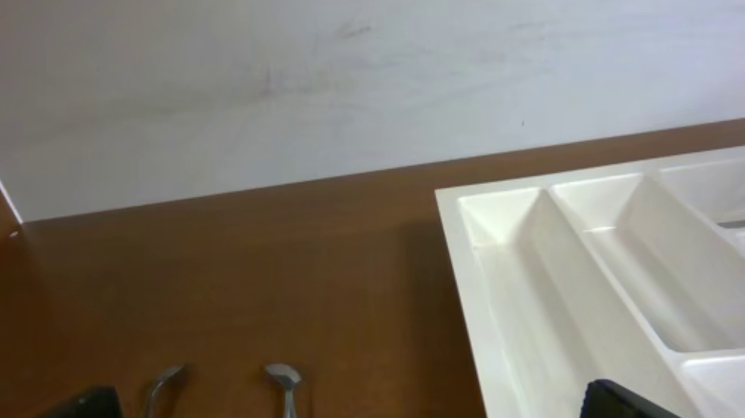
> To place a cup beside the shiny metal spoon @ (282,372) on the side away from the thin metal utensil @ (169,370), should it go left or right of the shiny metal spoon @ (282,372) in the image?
Right
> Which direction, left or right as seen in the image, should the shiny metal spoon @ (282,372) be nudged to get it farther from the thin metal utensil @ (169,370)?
Right
